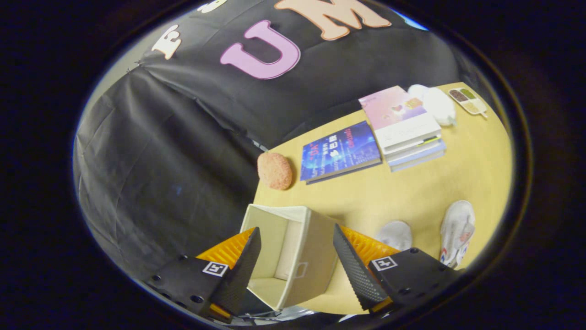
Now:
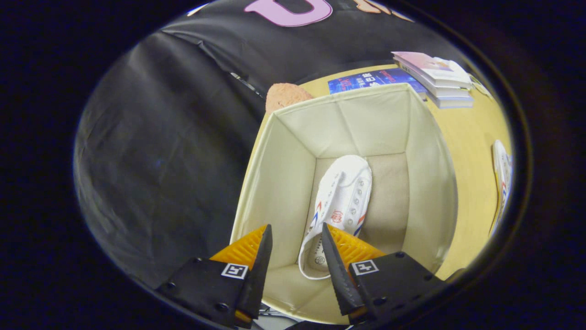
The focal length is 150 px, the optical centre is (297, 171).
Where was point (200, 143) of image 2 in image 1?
[215, 196]
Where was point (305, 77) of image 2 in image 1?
[293, 130]
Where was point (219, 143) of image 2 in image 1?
[230, 194]
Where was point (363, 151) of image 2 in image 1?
hidden
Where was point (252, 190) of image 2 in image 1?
hidden
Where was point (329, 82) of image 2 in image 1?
[304, 148]
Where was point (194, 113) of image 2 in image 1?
[207, 173]
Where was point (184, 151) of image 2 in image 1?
[204, 202]
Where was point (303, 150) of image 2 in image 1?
[274, 219]
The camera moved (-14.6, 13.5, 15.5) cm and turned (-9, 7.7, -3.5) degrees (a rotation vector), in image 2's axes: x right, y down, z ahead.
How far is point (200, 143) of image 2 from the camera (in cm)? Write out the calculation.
Match in image 1: (215, 196)
Lens distortion: too large to triangulate
Estimated depth ≈ 47.8 cm
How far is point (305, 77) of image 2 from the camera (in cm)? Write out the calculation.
Match in image 1: (293, 130)
Lens distortion: too large to triangulate
Estimated depth ≈ 59.7 cm
